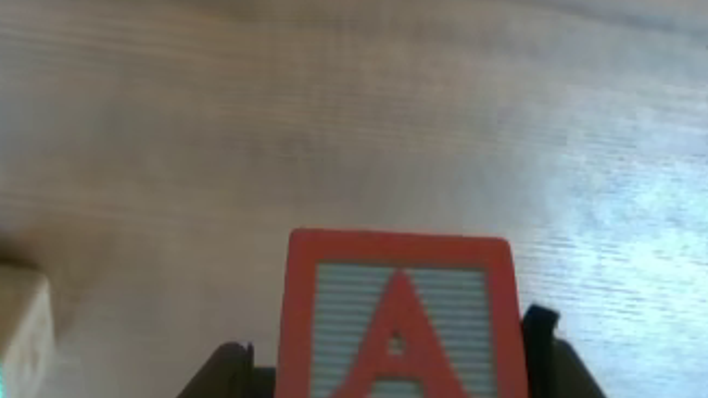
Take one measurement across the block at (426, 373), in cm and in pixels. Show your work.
True size ≈ 2.8 cm
Edges: (280, 369), (525, 377)
Size in pixels = √((525 − 280)² + (377 − 369)²) = 245 px
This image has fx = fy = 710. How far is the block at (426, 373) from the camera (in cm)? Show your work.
Depth = focal length × true size / size in pixels = 710 × 2.8 / 245 = 8.1 cm
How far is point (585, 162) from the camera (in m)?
0.17
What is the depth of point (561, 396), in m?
0.07
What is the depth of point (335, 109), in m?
0.16
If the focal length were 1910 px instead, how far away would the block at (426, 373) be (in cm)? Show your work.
Depth = focal length × true size / size in pixels = 1910 × 2.8 / 245 = 21.8 cm
